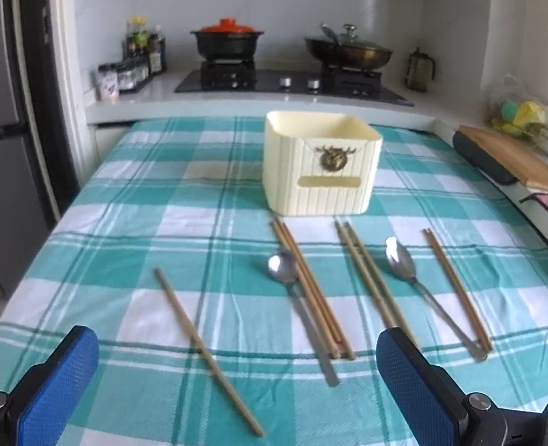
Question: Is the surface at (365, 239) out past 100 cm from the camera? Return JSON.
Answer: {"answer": false}

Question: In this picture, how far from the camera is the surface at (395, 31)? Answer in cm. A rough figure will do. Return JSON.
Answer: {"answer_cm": 124}

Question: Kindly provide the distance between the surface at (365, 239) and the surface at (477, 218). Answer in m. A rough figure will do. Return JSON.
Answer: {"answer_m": 0.27}

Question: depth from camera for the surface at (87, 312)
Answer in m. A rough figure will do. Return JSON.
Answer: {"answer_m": 0.31}

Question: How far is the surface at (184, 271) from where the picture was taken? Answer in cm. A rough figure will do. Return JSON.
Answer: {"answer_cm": 38}

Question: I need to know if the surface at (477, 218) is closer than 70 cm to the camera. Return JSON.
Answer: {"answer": true}

